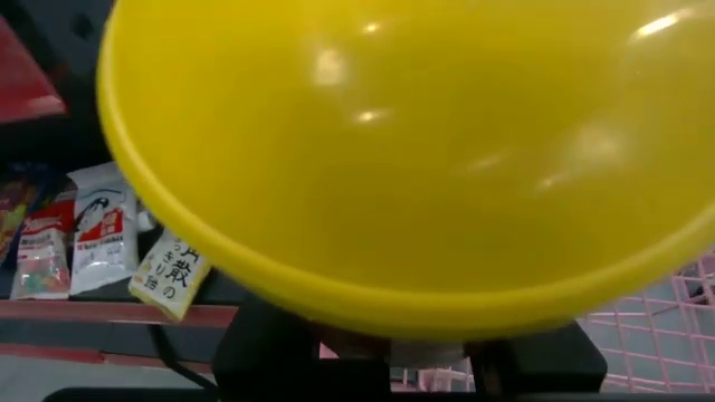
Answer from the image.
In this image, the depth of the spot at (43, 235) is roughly 625 mm.
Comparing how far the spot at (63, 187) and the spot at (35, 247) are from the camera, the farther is the spot at (63, 187).
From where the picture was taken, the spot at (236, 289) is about 511 mm away.
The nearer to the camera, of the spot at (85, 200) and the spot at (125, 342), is the spot at (85, 200).
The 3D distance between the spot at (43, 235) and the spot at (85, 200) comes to 90 mm.
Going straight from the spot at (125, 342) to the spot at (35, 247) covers 489 mm.
